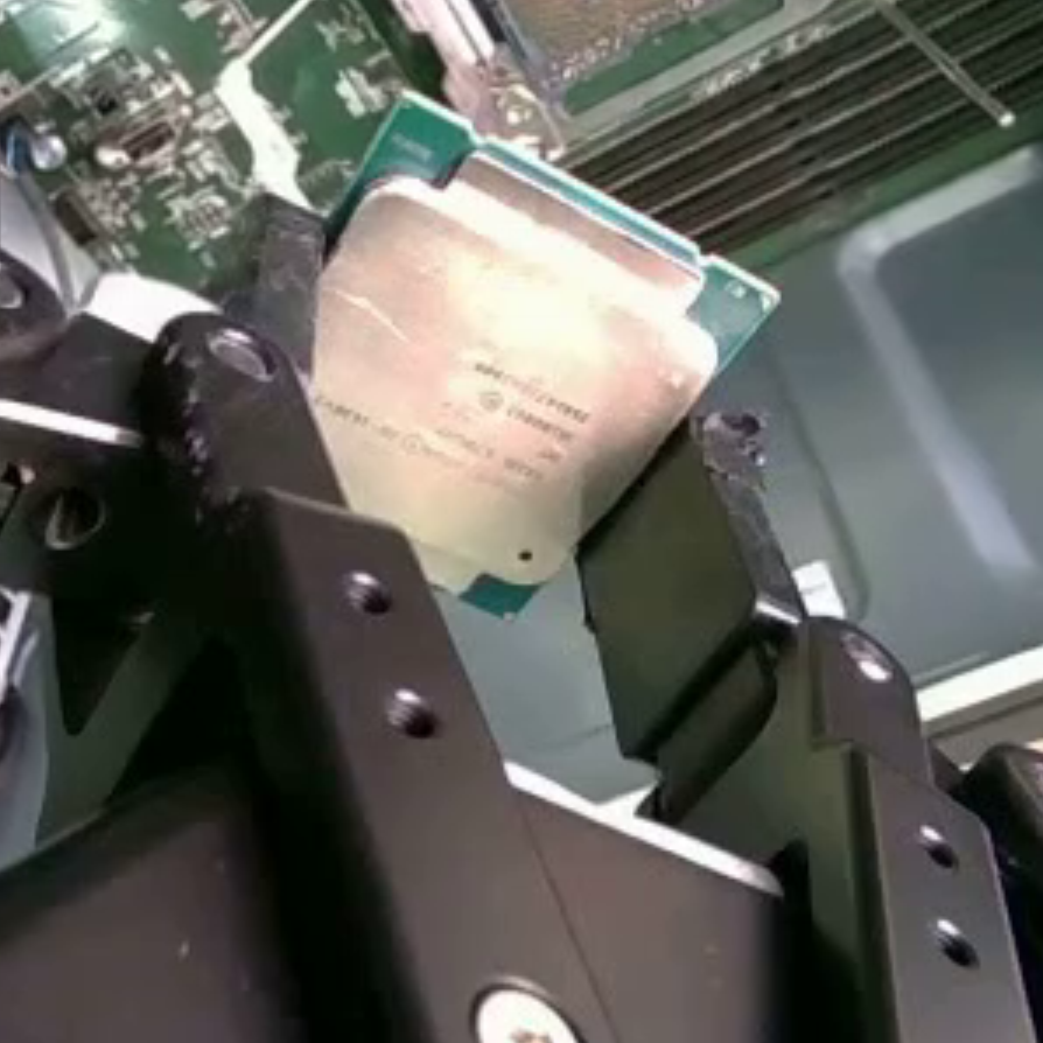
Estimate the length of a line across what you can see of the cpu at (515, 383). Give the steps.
Real size: about 4.1 cm
Endpoints: (323, 268), (644, 461)
Size in pixels = sqrt((644 - 323)^2 + (461 - 268)^2) = 375 px
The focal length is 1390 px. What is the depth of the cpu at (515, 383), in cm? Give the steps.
Distance from the camera = focal length * real size / size in pixels = 1390 * 4.1 / 375 = 15.2 cm
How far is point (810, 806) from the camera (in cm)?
10.1
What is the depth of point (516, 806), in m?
0.077
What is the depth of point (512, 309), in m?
0.141
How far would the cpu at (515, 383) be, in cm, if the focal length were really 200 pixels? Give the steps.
Distance from the camera = focal length * real size / size in pixels = 200 * 4.1 / 375 = 2.2 cm
